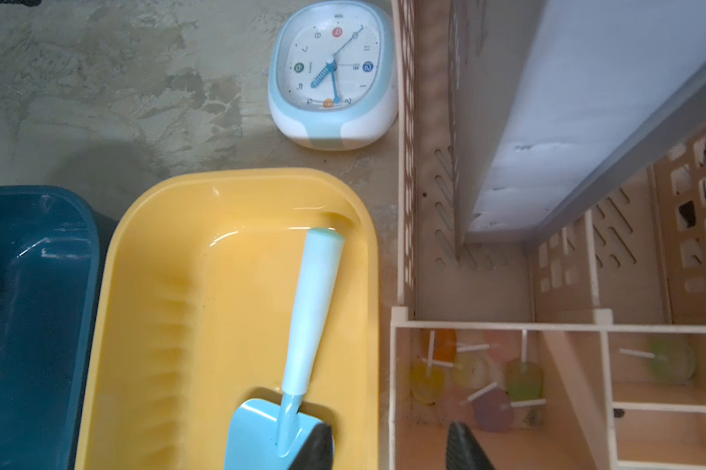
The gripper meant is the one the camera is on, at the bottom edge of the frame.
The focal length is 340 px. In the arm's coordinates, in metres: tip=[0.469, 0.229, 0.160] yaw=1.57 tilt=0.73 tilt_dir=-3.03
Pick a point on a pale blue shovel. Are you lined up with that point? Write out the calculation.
Pale blue shovel: at (268, 433)
Spot straight below the gripper: (402, 422)
Error right in the image ≈ -0.093 m
Error up in the image ≈ -0.022 m
Image right, in the arm's axes = (cos(yaw), sin(yaw)) = (cos(1.57), sin(1.57)) = (0.001, 1.000)
Image up, in the arm's axes = (-sin(yaw), cos(yaw)) = (-1.000, 0.001)
Move = error right × image right + error up × image up = -0.093 × (0.001, 1.000) + (-0.022) × (-1.000, 0.001) = (0.022, -0.093) m
Target = tip + move = (0.469, 0.229) + (0.022, -0.093) = (0.491, 0.136) m
Distance to move = √(0.022² + (-0.093)²) = 0.096 m
Lined up (within 0.02 m)? 0.096 ≥ 0.02, so no
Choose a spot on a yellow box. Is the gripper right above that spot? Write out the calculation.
Yellow box: at (208, 242)
Spot straight below the gripper: (402, 422)
Error right in the image ≈ -0.152 m
Error up in the image ≈ 0.101 m
Image right, in the arm's axes = (cos(yaw), sin(yaw)) = (cos(1.57), sin(1.57)) = (0.001, 1.000)
Image up, in the arm's axes = (-sin(yaw), cos(yaw)) = (-1.000, 0.001)
Move = error right × image right + error up × image up = -0.152 × (0.001, 1.000) + 0.101 × (-1.000, 0.001) = (-0.101, -0.152) m
Target = tip + move = (0.469, 0.229) + (-0.101, -0.152) = (0.368, 0.077) m
Distance to move = √((-0.101)² + (-0.152)²) = 0.182 m
Lined up (within 0.02 m)? 0.182 ≥ 0.02, so no
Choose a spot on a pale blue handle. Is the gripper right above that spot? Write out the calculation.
Pale blue handle: at (325, 242)
Spot straight below the gripper: (402, 422)
Error right in the image ≈ -0.053 m
Error up in the image ≈ 0.090 m
Image right, in the arm's axes = (cos(yaw), sin(yaw)) = (cos(1.57), sin(1.57)) = (0.001, 1.000)
Image up, in the arm's axes = (-sin(yaw), cos(yaw)) = (-1.000, 0.001)
Move = error right × image right + error up × image up = -0.053 × (0.001, 1.000) + 0.090 × (-1.000, 0.001) = (-0.090, -0.053) m
Target = tip + move = (0.469, 0.229) + (-0.090, -0.053) = (0.379, 0.176) m
Distance to move = √((-0.090)² + (-0.053)²) = 0.104 m
Lined up (within 0.02 m)? 0.104 ≥ 0.02, so no
